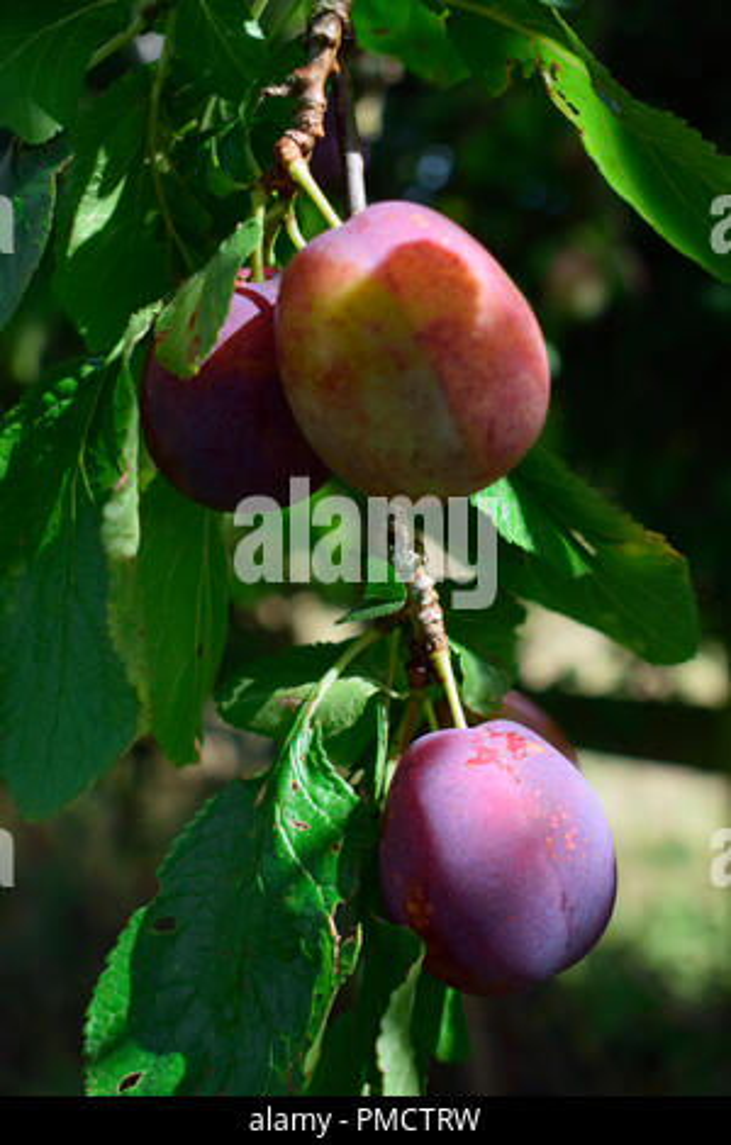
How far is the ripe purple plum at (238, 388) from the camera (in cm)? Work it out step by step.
Edges: (236, 285), (288, 502)
Actual span: about 3.5 cm
Apparent span = sqrt((288 - 236)^2 + (502 - 285)^2) = 223 px
Focal length: about 2670 px
Depth = focal length * actual span / apparent span = 2670 * 3.5 / 223 = 41.9 cm
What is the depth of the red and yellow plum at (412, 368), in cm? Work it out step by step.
Edges: (412, 203), (412, 500)
Actual span: about 4.5 cm
Apparent span = 500 - 203 = 297 px
Depth = focal length * actual span / apparent span = 2670 * 4.5 / 297 = 40.5 cm
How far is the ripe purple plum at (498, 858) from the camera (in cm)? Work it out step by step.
Edges: (498, 720), (498, 992)
Actual span: about 4.4 cm
Apparent span = 992 - 720 = 272 px
Depth = focal length * actual span / apparent span = 2670 * 4.4 / 272 = 43.2 cm
